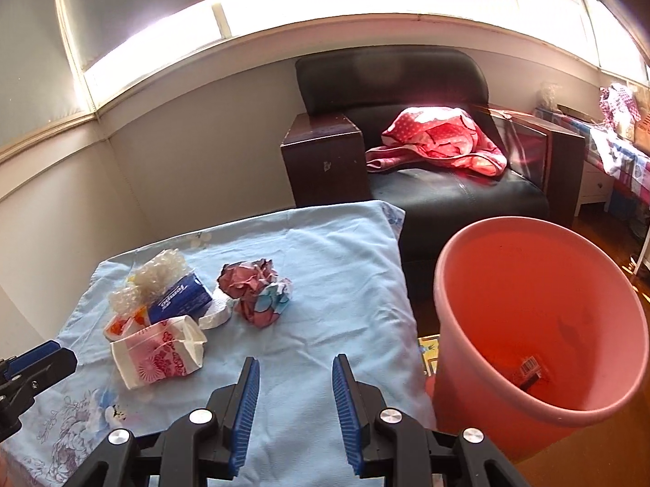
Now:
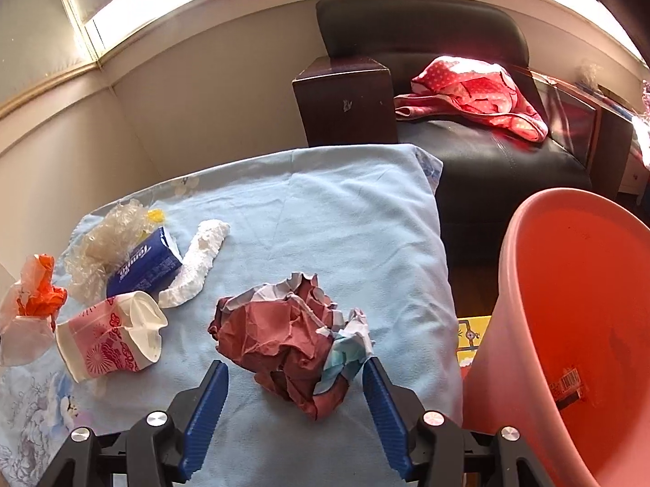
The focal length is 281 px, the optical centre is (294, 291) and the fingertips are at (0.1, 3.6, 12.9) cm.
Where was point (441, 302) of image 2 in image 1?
[401, 308]
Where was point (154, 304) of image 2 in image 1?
[197, 326]
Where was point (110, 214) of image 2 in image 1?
[154, 258]
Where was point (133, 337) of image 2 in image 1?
[186, 347]
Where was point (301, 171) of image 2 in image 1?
[295, 227]
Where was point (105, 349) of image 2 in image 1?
[157, 360]
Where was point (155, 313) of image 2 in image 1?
[198, 333]
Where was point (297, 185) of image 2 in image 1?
[293, 238]
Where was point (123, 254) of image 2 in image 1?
[163, 291]
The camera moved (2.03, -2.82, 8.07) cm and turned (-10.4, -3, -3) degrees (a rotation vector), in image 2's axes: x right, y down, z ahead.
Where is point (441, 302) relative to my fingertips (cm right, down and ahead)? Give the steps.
In image 1: (401, 308)
Lens distortion: large, but it has little effect on this depth
With the camera's turn undone = (401, 308) rotated by (10.4, 3, 3) degrees = (419, 263)
Shift in y = 263 − 302 = -39 px
Pixels from centre = 263 − 291 = -28 px
Depth = (focal length × move down − pixels from centre × move ahead) / shift = (281 × (-2.82) − (-28) × 8.07) / (-39) = (-792.42 − (-225.96)) / (-39) = -566.46 / (-39) = 14.5 cm
Right of the camera ≈ 8.4 cm
Down from the camera ≈ 0.6 cm
From the fingertips = (right, down, depth) − fingertips = (8.4, 0.6, 14.5) − (0.1, 3.6, 12.9) = (8.3, -3.0, 1.6) cm
Between the fingers? no
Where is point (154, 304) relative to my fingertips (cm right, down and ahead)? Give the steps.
In image 1: (197, 326)
Lens distortion: too large to triangulate
Depth ≈ 18.6 cm
Right of the camera ≈ -10.2 cm
Down from the camera ≈ 0.9 cm
From the fingertips = (right, down, depth) − fingertips = (-10.2, 0.9, 18.6) − (0.1, 3.6, 12.9) = (-10.3, -2.7, 5.7) cm
Between the fingers? no
